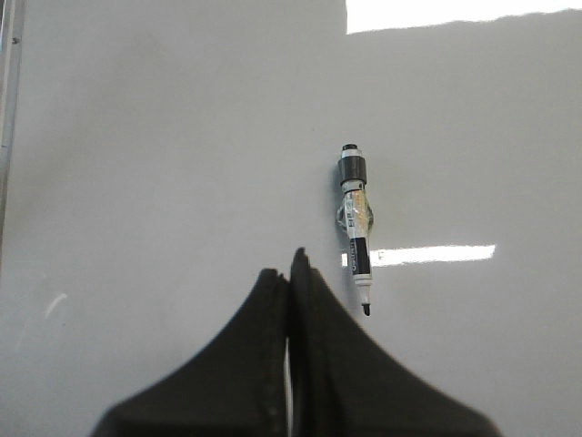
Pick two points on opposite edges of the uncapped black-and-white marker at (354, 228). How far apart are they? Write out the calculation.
True size ≈ 11.6 cm
Edge pixels: (354, 144), (354, 284)
Size in pixels = 284 - 144 = 140 px
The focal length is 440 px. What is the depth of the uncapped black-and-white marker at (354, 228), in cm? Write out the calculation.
Depth = focal length × true size / size in pixels = 440 × 11.6 / 140 = 36.5 cm
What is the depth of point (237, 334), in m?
0.086
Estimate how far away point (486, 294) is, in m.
0.363
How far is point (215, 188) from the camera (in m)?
0.393
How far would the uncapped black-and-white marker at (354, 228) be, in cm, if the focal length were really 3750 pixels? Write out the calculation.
Depth = focal length × true size / size in pixels = 3750 × 11.6 / 140 = 310.7 cm
